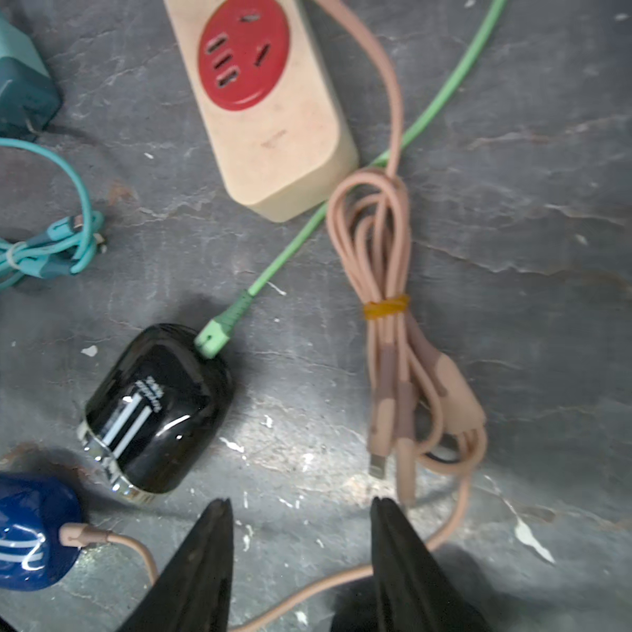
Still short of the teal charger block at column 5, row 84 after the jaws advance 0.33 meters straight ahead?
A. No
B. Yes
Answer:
A
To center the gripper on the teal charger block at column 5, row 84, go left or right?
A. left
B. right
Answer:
A
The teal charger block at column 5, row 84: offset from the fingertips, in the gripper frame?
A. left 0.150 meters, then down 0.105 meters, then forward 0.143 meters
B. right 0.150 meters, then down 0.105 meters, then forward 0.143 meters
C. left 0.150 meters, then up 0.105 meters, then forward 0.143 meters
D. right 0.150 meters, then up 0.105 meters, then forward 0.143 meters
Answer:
C
